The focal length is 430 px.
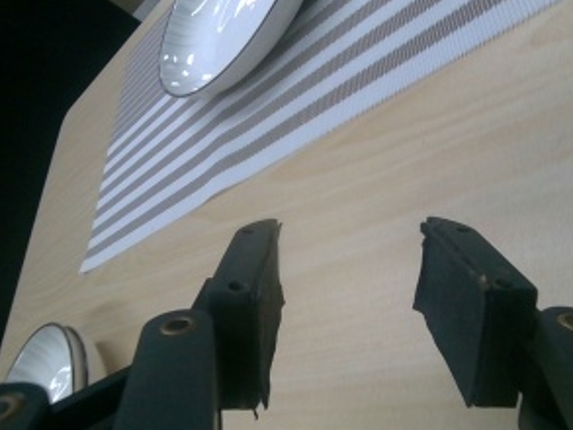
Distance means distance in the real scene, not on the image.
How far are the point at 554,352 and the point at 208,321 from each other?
53 millimetres

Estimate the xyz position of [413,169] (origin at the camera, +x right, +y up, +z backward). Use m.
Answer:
(0.056, 0.020, -0.183)

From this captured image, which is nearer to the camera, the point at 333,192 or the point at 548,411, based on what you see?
the point at 548,411

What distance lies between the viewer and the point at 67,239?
50.7cm

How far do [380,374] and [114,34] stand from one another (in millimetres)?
1544

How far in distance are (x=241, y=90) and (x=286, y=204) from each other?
11.6 cm

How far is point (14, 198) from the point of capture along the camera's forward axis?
1387mm

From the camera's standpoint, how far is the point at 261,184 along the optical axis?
0.261m

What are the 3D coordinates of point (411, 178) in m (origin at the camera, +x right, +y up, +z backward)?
(0.055, 0.016, -0.182)

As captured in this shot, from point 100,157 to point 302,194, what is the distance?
0.358 metres

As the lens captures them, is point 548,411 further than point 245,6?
No

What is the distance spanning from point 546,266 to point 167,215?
10.69 inches

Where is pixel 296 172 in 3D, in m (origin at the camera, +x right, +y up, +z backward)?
(0.006, 0.024, -0.240)

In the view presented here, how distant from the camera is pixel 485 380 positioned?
7.0 centimetres

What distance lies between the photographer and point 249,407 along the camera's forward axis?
8.0 centimetres

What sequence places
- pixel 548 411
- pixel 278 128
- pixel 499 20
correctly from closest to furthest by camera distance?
pixel 548 411 < pixel 499 20 < pixel 278 128

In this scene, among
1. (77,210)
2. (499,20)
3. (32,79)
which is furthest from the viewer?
(32,79)

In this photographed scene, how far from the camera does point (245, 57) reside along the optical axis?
0.271 metres

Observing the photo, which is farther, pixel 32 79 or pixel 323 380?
pixel 32 79

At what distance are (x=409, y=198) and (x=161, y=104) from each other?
0.310m

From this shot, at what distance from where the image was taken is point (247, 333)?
0.075 metres

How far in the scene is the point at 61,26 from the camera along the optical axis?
1376 millimetres

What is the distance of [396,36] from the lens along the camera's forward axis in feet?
0.703
